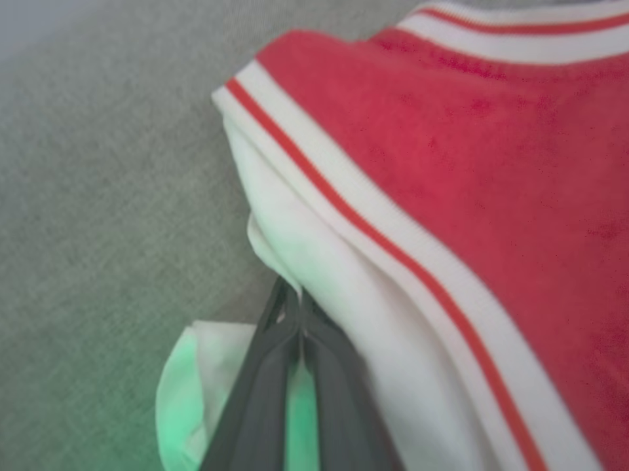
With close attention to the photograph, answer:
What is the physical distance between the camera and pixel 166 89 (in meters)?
0.141

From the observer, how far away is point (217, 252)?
0.124m

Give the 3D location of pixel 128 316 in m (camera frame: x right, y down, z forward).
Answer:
(-0.067, 0.029, 0.114)

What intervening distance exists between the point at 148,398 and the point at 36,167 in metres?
0.102

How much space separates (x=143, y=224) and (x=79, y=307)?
0.036 m

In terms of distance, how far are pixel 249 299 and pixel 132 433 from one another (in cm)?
5.7

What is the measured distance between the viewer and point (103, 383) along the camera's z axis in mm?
108

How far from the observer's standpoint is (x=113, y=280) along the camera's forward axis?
11.7cm

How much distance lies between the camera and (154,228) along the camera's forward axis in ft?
0.405

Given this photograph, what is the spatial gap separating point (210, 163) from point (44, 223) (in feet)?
0.219

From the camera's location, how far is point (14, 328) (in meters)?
0.109

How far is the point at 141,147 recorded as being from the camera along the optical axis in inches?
5.19

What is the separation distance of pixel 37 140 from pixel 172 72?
0.208 feet

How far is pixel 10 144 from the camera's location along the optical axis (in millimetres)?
126

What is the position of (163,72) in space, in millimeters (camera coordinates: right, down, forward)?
(-70, -75, 144)

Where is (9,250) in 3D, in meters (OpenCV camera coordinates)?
(-0.114, 0.006, 0.115)

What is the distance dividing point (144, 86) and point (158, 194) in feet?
0.177

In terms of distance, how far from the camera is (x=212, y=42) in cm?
15.0
